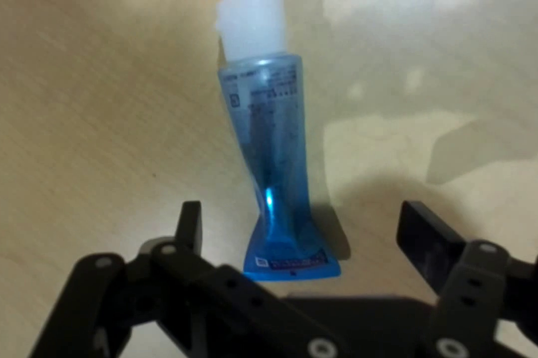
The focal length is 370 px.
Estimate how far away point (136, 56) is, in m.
0.215
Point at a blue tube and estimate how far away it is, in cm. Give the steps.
Pixel: (288, 255)
Edges: (253, 58), (293, 279)
Size in pixels = sqrt((293 - 253)^2 + (279 - 58)^2) = 225 px
Physical size: about 11.6 cm
Depth = focal length * physical size / size in pixels = 370 * 11.6 / 225 = 19.1 cm
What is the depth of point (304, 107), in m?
0.187
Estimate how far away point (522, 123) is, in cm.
17.4
